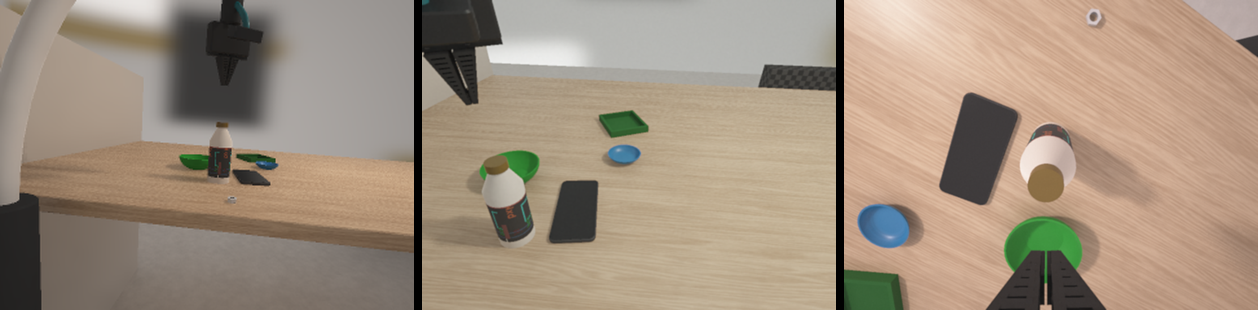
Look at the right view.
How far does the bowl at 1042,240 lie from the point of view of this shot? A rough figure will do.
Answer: ~37 centimeters.
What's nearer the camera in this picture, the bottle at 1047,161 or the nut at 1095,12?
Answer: The bottle.
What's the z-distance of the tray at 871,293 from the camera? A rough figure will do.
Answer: ~42 centimeters.
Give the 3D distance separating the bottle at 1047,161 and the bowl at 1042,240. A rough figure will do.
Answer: ~22 centimeters.
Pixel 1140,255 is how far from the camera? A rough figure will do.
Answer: ~38 centimeters.
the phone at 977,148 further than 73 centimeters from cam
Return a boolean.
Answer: False
